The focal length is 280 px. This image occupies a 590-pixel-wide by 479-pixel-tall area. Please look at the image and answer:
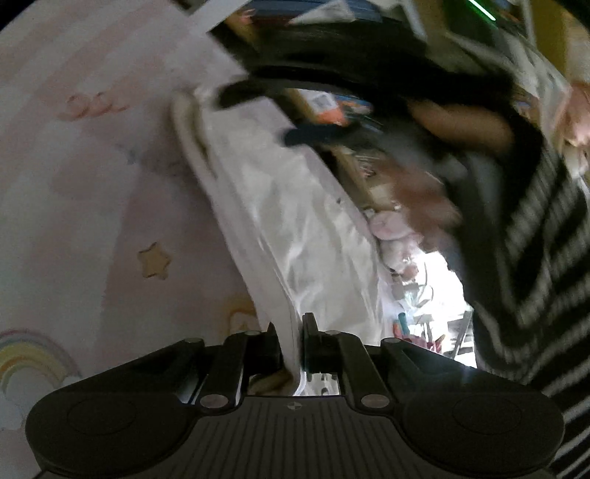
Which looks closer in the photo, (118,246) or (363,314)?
(118,246)

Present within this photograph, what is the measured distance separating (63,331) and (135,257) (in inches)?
2.59

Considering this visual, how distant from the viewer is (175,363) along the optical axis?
75 millimetres

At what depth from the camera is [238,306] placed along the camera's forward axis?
0.724 feet

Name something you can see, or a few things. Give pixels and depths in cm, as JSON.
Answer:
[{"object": "pink checked cloth", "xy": [92, 177], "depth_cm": 13.4}, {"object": "white garment", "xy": [295, 228], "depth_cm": 34.3}]

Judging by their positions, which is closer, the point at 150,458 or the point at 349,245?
the point at 150,458

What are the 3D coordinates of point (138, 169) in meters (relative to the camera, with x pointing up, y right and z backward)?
(0.060, -0.112, -0.167)

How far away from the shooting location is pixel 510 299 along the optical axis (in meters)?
0.108

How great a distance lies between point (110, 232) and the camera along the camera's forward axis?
5.52 inches

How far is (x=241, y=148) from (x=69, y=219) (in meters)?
0.203

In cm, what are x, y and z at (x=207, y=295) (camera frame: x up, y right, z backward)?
(-3.0, -6.4, -19.4)

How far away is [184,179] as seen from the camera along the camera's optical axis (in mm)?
204

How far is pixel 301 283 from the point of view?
31.7 centimetres

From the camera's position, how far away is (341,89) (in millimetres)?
120

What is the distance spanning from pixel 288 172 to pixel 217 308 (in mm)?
230

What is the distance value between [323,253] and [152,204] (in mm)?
270

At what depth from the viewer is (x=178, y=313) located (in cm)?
16.7

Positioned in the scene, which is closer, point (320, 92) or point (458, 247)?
point (458, 247)
